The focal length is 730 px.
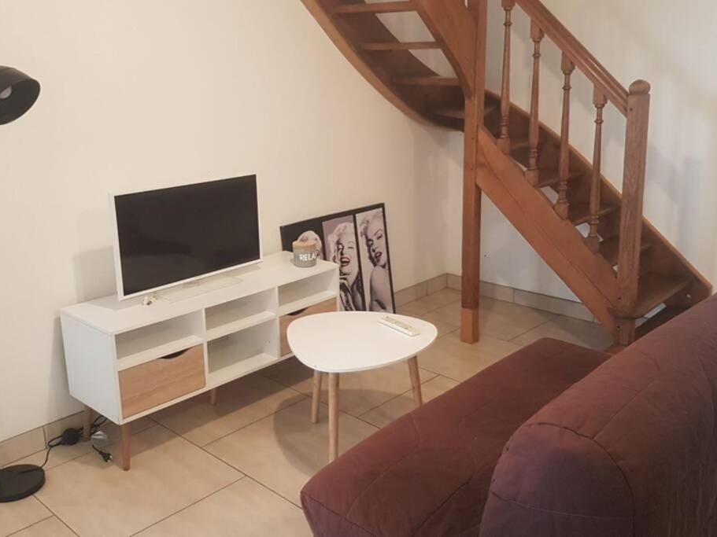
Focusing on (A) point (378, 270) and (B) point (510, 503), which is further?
(A) point (378, 270)

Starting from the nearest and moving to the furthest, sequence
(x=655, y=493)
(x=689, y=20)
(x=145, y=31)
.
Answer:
1. (x=655, y=493)
2. (x=145, y=31)
3. (x=689, y=20)

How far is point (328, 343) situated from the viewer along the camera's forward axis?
268 cm

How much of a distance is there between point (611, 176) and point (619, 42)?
2.26 ft

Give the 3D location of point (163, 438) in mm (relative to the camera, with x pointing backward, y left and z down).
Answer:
(-2984, 800, 696)

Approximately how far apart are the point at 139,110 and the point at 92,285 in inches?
29.2

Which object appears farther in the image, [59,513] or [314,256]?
[314,256]

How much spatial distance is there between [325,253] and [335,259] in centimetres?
9

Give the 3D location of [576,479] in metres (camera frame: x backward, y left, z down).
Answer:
(-1.26, -0.37, 0.36)

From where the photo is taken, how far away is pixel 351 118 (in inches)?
155

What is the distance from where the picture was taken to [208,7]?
124 inches

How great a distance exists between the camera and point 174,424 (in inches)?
122

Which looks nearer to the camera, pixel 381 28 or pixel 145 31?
pixel 145 31

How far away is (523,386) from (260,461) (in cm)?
107

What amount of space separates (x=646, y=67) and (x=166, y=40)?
2.34 m

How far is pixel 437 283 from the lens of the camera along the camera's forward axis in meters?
4.78

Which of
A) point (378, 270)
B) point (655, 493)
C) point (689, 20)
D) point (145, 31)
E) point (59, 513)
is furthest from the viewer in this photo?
point (378, 270)

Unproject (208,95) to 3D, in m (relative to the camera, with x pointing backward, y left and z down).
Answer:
(-3.23, 0.66, -0.77)

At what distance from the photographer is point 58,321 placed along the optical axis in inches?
113

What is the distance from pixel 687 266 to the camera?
376 cm

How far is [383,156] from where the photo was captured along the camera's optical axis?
419 cm

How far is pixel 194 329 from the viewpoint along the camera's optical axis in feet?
9.46

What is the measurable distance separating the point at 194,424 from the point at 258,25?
183 centimetres
